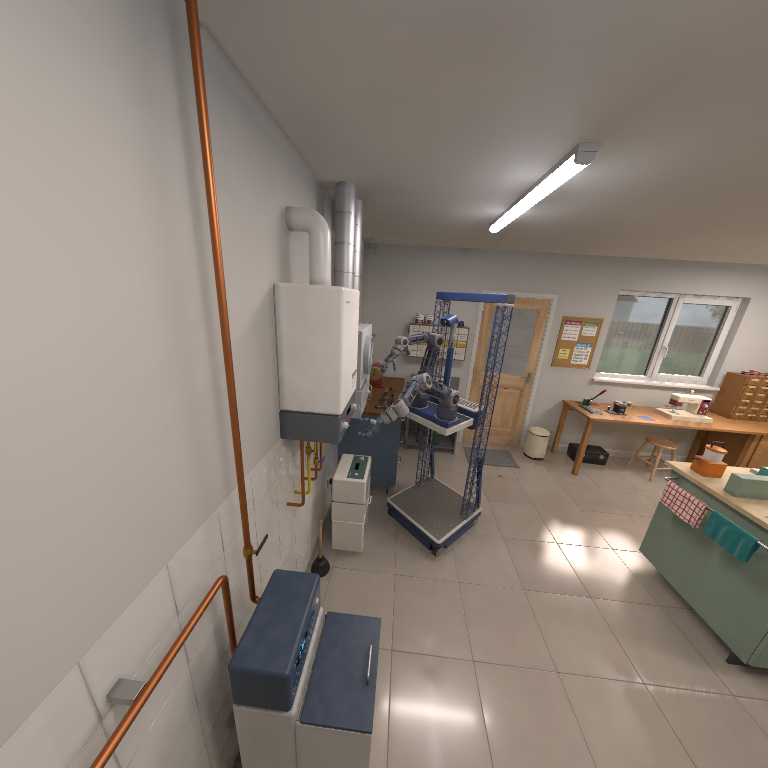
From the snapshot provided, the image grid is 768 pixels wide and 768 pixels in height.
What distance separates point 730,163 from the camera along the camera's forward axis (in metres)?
1.144

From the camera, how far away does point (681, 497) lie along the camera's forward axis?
183.5 centimetres

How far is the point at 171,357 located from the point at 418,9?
96.8 cm

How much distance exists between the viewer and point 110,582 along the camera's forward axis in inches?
22.49

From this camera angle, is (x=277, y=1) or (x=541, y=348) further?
(x=541, y=348)

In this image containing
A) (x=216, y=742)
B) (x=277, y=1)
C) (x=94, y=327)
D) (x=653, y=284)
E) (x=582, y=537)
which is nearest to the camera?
(x=94, y=327)

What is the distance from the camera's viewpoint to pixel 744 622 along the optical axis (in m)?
1.550

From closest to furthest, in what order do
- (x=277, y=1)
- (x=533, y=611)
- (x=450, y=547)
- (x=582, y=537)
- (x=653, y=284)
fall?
(x=277, y=1) → (x=533, y=611) → (x=450, y=547) → (x=582, y=537) → (x=653, y=284)

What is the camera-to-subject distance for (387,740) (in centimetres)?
125.0

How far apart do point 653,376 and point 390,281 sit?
3568 millimetres

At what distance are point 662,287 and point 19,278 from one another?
15.672 feet

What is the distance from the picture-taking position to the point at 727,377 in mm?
3395

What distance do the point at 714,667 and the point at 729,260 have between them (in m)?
3.730

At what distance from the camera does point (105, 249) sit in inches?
20.11

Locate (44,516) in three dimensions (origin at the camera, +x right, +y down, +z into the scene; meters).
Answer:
(-0.550, 0.215, 0.453)

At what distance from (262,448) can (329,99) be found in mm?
1285

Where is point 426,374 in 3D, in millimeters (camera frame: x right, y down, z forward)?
(249, -56, 1637)

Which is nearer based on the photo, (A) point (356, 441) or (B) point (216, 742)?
(B) point (216, 742)

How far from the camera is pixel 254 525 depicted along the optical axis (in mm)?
1170

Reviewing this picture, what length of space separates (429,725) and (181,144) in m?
2.351

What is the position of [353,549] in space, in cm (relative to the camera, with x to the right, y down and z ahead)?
(-23.2, 126.0, 212.6)

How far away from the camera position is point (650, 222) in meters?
1.935
